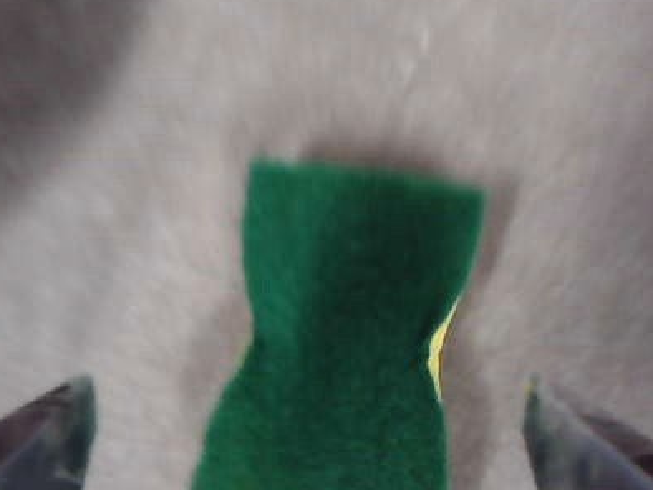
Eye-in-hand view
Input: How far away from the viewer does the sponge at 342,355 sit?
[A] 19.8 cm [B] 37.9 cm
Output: A
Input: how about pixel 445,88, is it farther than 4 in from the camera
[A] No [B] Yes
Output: B
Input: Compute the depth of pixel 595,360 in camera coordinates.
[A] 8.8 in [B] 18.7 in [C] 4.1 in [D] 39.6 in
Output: A
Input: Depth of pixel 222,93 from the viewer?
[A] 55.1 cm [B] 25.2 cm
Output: B
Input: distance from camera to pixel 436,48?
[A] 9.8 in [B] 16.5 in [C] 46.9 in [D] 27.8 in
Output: A
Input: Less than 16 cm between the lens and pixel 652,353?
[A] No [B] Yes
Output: A
